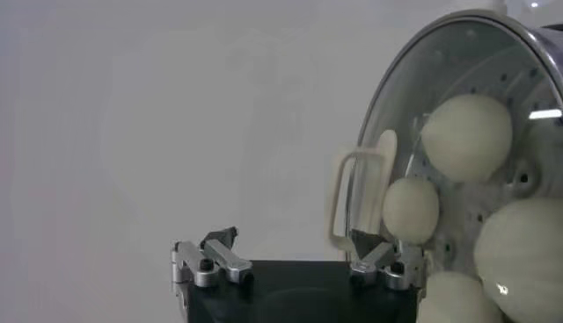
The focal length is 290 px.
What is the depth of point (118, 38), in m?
0.49
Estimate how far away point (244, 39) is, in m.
0.50
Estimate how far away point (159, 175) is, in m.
0.51
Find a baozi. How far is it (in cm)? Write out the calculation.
Pixel: (466, 137)
Opposite edges: (438, 108), (500, 165)
Size in pixels = sqrt((500 - 438)^2 + (165 - 108)^2) = 84 px
Physical size: about 6.5 cm
Distance = focal length * physical size / size in pixels = 290 * 6.5 / 84 = 22.4 cm
